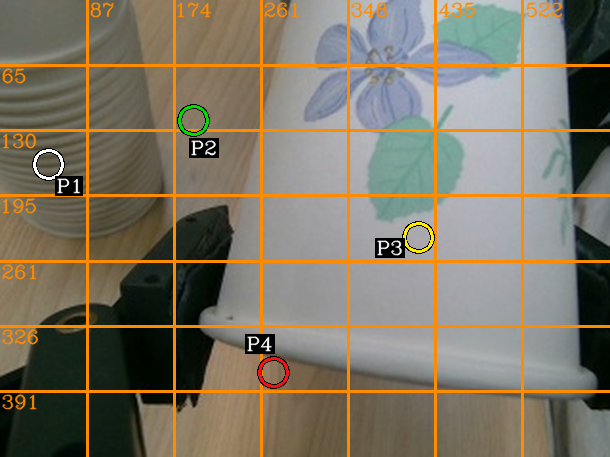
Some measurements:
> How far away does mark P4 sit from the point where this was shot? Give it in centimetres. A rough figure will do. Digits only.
19
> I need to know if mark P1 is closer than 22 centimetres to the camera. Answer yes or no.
Yes.
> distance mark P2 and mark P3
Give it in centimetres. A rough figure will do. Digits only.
23
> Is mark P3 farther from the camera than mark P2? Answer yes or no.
No.
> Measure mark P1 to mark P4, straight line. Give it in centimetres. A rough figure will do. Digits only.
13
